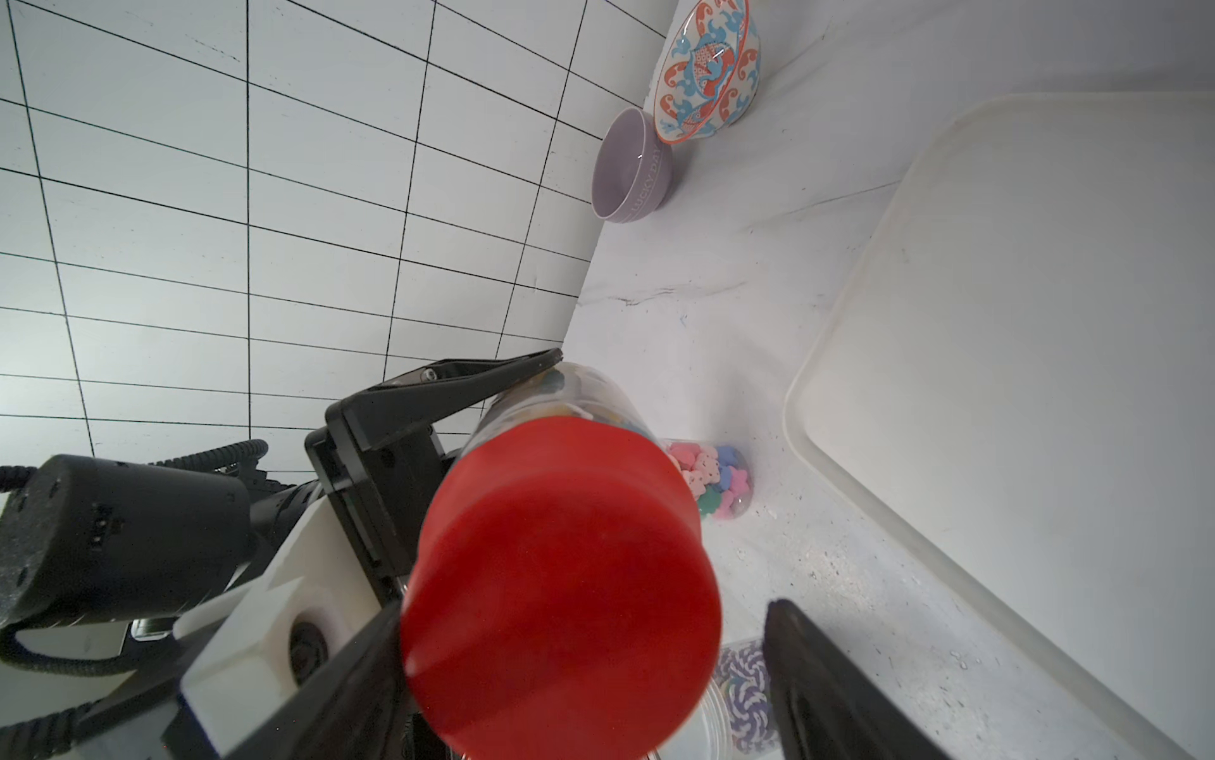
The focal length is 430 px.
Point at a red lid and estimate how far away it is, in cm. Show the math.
Pixel: (563, 613)
Opposite edges: (408, 588), (716, 588)
Span in pixels = 716 − 408 = 308 px
True span ≈ 5.7 cm
Depth = focal length × true span ÷ span in pixels = 430 × 5.7 ÷ 308 = 8.0 cm
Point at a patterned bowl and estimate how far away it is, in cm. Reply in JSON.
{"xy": [710, 67], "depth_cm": 42.7}
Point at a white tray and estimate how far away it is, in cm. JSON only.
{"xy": [1002, 399], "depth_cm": 21.9}
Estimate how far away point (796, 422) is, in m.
0.321
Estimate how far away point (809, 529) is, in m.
0.308
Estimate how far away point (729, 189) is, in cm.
41.1
